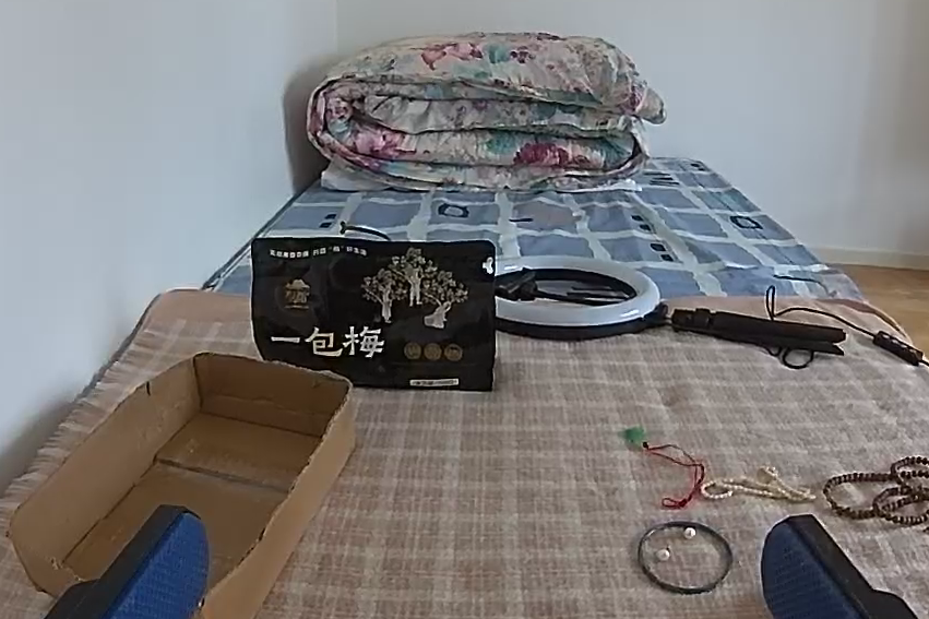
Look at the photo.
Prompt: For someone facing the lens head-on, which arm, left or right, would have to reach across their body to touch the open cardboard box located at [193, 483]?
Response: Left

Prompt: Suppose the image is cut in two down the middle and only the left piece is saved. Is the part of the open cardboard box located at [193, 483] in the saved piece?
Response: Yes

